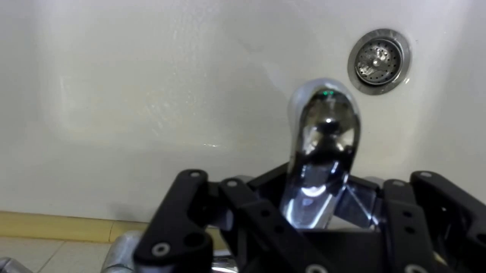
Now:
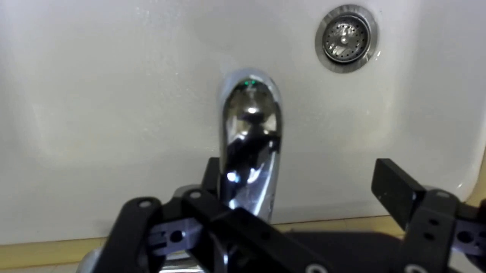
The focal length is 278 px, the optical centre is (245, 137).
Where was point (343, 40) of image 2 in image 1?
[375, 62]
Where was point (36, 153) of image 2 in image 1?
[54, 126]
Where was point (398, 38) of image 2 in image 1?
[429, 69]
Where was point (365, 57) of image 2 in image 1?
[394, 82]
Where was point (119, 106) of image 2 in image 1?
[145, 92]
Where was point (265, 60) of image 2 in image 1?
[296, 70]
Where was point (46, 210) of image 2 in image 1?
[59, 185]
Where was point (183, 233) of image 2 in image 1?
on the gripper
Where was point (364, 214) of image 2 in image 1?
hidden
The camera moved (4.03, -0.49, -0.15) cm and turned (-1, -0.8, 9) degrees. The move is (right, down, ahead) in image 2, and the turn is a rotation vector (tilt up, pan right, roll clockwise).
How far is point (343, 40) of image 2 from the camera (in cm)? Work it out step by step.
Match in image 1: (375, 62)
Lens distortion: small
Without the rotation = (375, 62) rotated by (1, 0.8, -9) degrees = (367, 36)
Shift in x = 367 - 343 = 24 px
Pixels from centre = 367 - 245 = 122 px
Depth = (focal length * move right - pixels from centre * move ahead) / shift = (278 * 4.03 - 122 * (-0.15)) / 24 = (1120.34 - (-18.3)) / 24 = 1138.64 / 24 = 47.4 cm
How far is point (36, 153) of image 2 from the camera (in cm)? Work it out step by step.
Match in image 1: (54, 126)
Lens distortion: small
Without the rotation = (54, 126) rotated by (1, 0.8, -9) degrees = (60, 151)
Shift in x = 60 - 36 = 24 px
Pixels from centre = 60 - 245 = -185 px
Depth = (focal length * move right - pixels from centre * move ahead) / shift = (278 * 4.03 - (-185) * (-0.15)) / 24 = (1120.34 - 27.75) / 24 = 1092.59 / 24 = 45.5 cm
